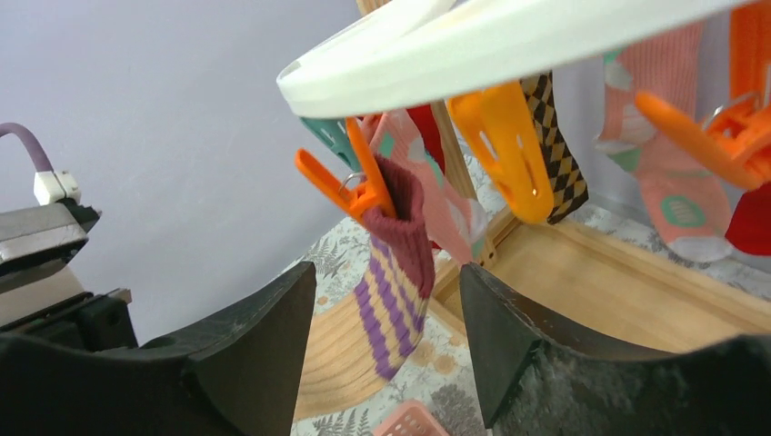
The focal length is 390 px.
Would the pink sock @ [654, 67] need a longer hook than the orange clip @ [367, 195] to pull it in to the camera?
A) no B) yes
B
A stop to keep the pink sock @ [654, 67] from being dragged toward the gripper should go on which side of the pink sock @ [654, 67], left or right, in the camera's view?
A) right B) left
B
Is the pink sock @ [654, 67]'s pixel x-coordinate greater than half the image width?
A) yes B) no
A
